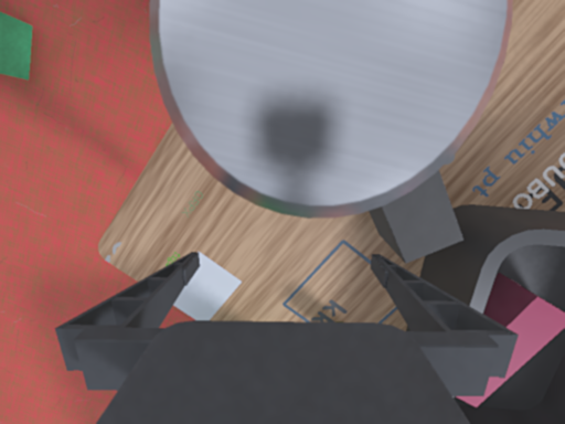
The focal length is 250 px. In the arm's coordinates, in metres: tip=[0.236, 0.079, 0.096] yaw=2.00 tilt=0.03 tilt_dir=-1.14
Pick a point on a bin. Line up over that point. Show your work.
Bin: at (530, 269)
Where the gripper would land: (286, 235)
Gap right in the picture ≈ 0.174 m
Gap up in the picture ≈ -0.021 m
Picture right, in the arm's axes = (cos(yaw), sin(yaw)) = (cos(2.00), sin(2.00)) = (-0.416, 0.909)
Picture up, in the arm's axes = (-sin(yaw), cos(yaw)) = (-0.909, -0.416)
Move = gap right × picture right + gap up × picture up = 0.174 × (-0.416, 0.909) + (-0.021) × (-0.909, -0.416) = (-0.053, 0.167) m
New position = tip + move = (0.236, 0.079) + (-0.053, 0.167) = (0.183, 0.246) m
Distance to move = √((-0.053)² + 0.167²) = 0.175 m
Lined up before moving (within 0.02 m)? 0.175 ≥ 0.02, so no
